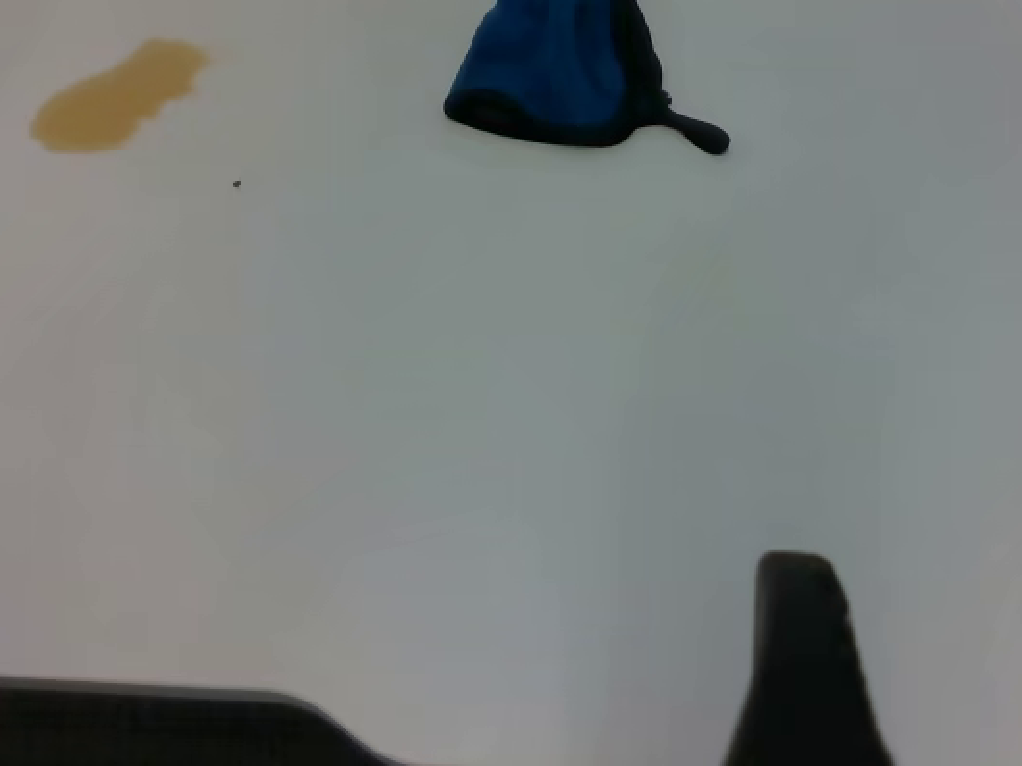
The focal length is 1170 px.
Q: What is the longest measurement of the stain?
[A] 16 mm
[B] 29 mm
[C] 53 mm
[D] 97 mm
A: [D]
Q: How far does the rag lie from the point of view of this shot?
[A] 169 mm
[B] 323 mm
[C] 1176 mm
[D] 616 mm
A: [D]
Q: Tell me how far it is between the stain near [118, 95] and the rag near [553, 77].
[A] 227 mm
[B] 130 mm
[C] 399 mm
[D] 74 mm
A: [A]
